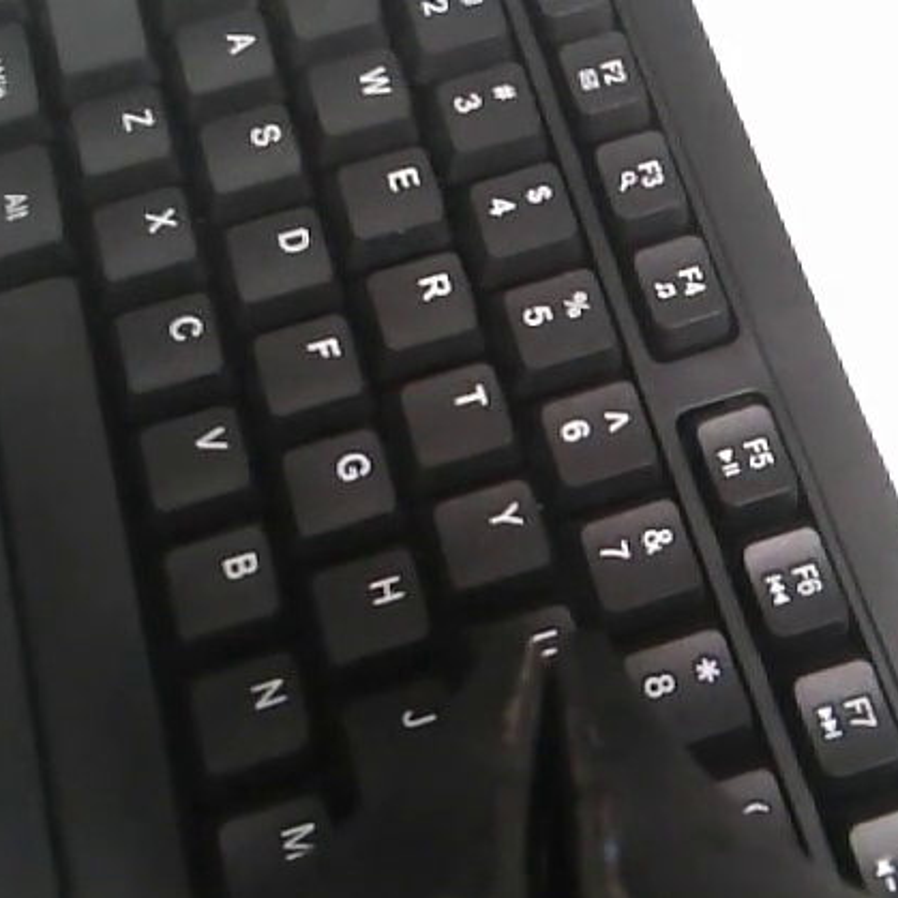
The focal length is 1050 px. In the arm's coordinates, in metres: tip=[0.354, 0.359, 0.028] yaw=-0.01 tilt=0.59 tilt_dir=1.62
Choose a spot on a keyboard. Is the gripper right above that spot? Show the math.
Keyboard: at (324, 341)
Where the gripper would land: (547, 762)
Error right in the image ≈ -0.035 m
Error up in the image ≈ 0.061 m
Image right, in the arm's axes = (cos(yaw), sin(yaw)) = (cos(-0.01), sin(-0.01)) = (1.000, -0.010)
Image up, in the arm's axes = (-sin(yaw), cos(yaw)) = (0.010, 1.000)
Move = error right × image right + error up × image up = -0.035 × (1.000, -0.010) + 0.061 × (0.010, 1.000) = (-0.034, 0.061) m
Target = tip + move = (0.354, 0.359) + (-0.034, 0.061) = (0.320, 0.420) m
Distance to move = √((-0.034)² + 0.061²) = 0.070 m
Lined up (within 0.02 m)? 0.070 ≥ 0.02, so no
